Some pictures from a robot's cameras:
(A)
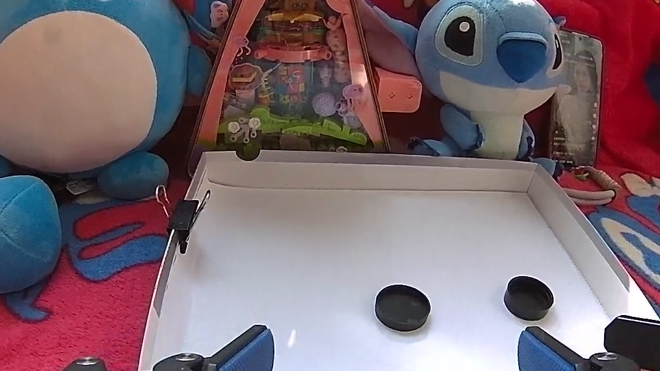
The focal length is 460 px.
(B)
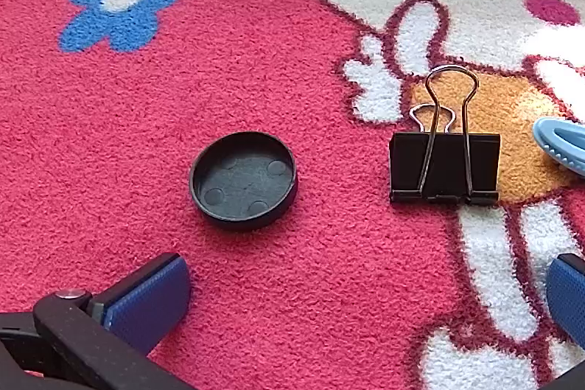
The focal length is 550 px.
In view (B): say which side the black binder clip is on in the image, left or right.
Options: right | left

right

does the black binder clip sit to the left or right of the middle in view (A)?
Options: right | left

left

